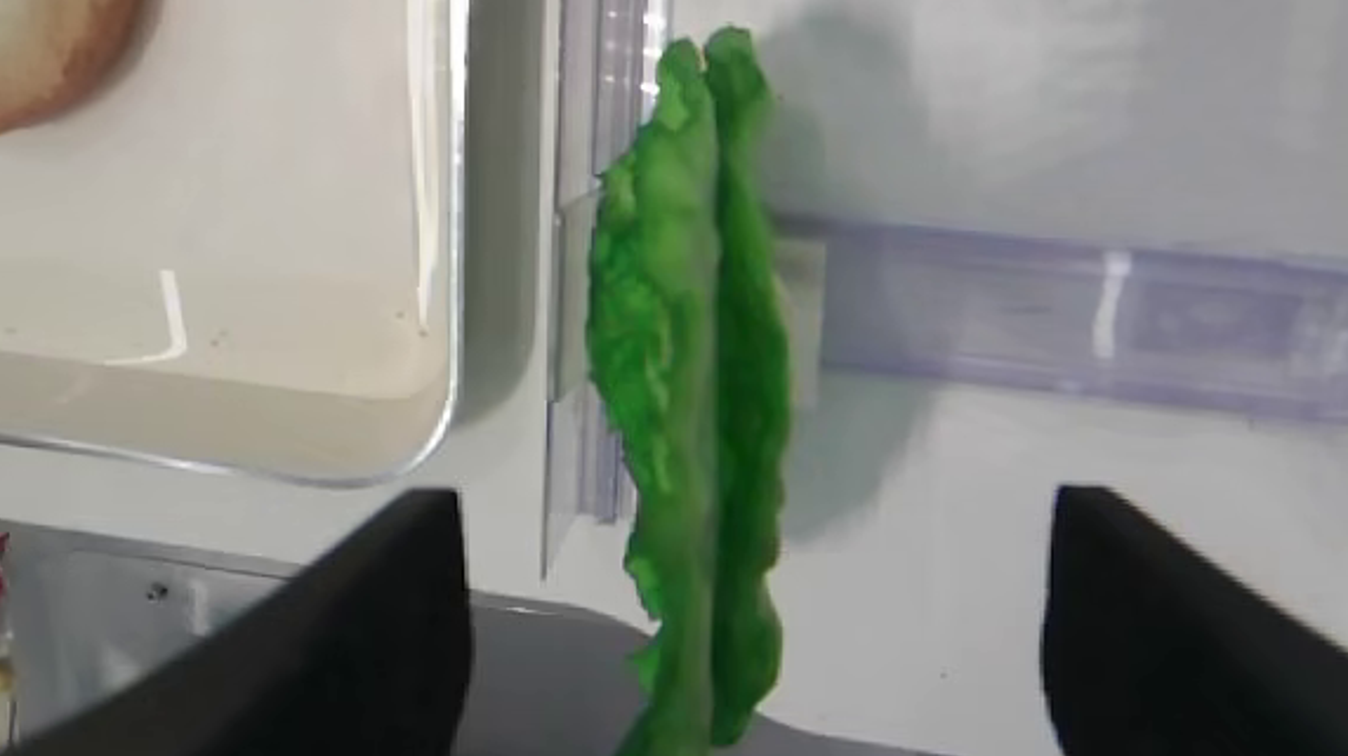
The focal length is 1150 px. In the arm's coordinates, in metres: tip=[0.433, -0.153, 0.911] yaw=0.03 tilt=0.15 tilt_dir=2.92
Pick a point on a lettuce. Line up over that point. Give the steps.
Lettuce: pixel (686, 436)
Where the gripper would land: (794, 419)
Error right in the image: about -0.011 m
Error up in the image: about 0.007 m
Image right, in the arm's axes = (cos(yaw), sin(yaw)) = (cos(0.03), sin(0.03)) = (1.000, 0.030)
Image up, in the arm's axes = (-sin(yaw), cos(yaw)) = (-0.030, 1.000)
Move = error right * image right + error up * image up = -0.011 * (1.000, 0.030) + 0.007 * (-0.030, 1.000) = (-0.011, 0.007) m
Target = tip + move = (0.433, -0.153) + (-0.011, 0.007) = (0.422, -0.146) m
Distance to move = sqrt((-0.011)^2 + 0.007^2) = 0.013 m
Lined up to begin with (within 0.02 m)? 0.013 < 0.02, so yes
